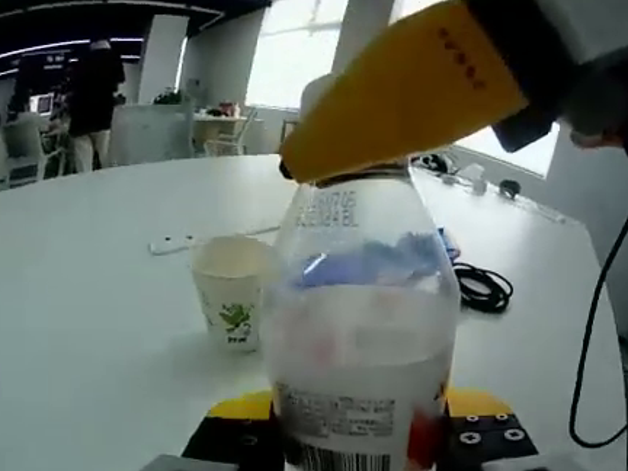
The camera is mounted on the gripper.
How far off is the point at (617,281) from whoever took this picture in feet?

4.6 ft

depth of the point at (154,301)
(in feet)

0.9 ft

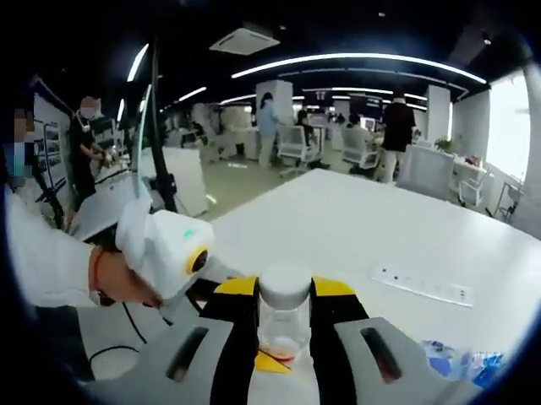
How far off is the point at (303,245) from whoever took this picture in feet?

1.4 ft

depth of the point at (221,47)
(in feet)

7.0 ft

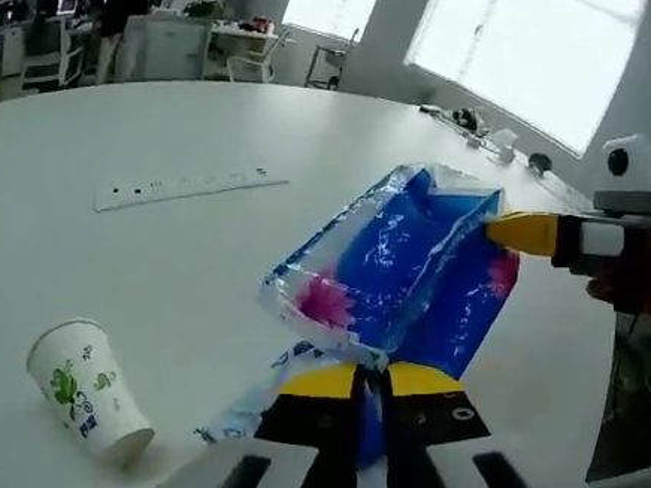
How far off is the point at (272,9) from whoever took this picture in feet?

12.4 ft

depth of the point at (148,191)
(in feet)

1.2 ft

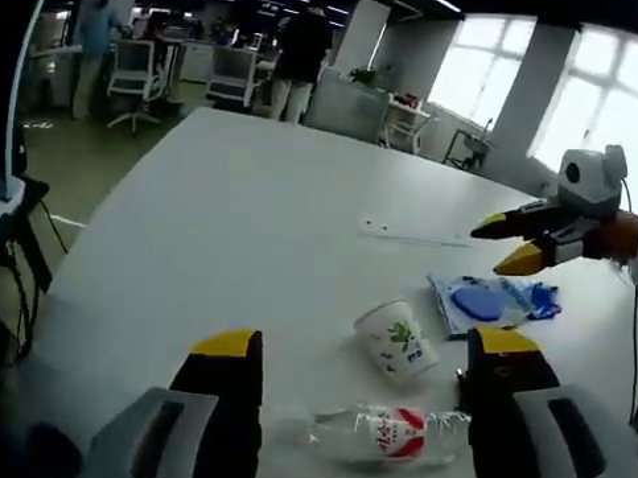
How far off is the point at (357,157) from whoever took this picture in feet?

2.7 ft

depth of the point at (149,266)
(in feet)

1.0 ft

